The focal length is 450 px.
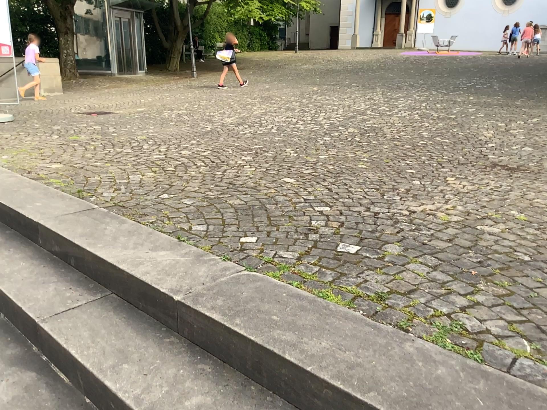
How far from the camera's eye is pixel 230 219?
8.41 feet

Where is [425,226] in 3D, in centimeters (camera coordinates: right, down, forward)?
(86, 12, 249)

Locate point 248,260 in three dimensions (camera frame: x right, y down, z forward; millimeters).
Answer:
(-93, 245, 2012)

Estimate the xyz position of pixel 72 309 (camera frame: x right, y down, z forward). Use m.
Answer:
(-0.80, 0.42, 1.85)

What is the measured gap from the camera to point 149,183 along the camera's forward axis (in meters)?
3.31

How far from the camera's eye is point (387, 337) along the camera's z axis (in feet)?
4.60

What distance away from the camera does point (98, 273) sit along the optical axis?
207 centimetres

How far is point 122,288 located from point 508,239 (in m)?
1.90

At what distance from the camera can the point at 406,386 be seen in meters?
1.19

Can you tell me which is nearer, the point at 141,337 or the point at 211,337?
the point at 211,337

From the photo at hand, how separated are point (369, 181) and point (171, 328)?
219 cm

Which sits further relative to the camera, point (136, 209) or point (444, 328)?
point (136, 209)

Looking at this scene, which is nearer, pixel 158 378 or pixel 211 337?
pixel 158 378

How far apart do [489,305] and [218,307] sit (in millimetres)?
967

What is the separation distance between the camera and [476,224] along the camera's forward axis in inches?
100

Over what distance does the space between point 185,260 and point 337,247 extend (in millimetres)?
721

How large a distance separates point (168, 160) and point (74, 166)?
0.78 metres

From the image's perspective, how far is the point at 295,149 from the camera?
4.49m

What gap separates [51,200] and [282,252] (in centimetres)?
158

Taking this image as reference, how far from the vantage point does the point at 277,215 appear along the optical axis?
2.65 meters

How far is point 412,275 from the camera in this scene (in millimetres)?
1871

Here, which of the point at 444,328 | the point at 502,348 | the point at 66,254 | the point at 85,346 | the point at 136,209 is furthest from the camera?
the point at 136,209

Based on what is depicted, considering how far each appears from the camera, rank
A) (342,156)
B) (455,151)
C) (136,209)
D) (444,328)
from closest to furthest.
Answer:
(444,328) → (136,209) → (342,156) → (455,151)
